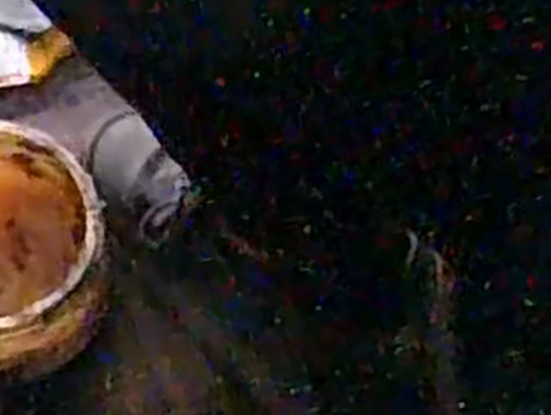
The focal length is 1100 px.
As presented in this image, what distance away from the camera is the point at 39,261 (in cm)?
81.5

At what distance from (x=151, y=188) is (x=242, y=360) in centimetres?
14.2

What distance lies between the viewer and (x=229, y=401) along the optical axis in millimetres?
798

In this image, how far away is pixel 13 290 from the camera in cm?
80.2

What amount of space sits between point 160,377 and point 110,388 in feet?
0.122

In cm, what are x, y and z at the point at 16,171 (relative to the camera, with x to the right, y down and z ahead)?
(-19.2, -2.7, 80.5)

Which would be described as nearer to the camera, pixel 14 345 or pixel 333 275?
pixel 14 345

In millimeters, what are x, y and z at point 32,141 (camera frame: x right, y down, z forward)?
(-170, -46, 758)

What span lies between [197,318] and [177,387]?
0.170ft

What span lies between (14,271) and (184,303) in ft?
0.428

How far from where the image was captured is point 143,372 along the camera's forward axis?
790 mm

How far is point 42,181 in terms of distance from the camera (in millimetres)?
799

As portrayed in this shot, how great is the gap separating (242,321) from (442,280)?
18.4 centimetres

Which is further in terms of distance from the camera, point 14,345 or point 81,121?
point 81,121

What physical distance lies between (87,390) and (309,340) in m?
0.166

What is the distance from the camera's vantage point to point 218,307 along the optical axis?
0.804 meters

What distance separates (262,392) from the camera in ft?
2.631

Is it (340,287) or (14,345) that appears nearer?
(14,345)

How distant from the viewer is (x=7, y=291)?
2.629 feet

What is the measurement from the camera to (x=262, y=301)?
807 mm

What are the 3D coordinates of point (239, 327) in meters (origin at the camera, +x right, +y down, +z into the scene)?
(-0.026, 0.088, 0.805)
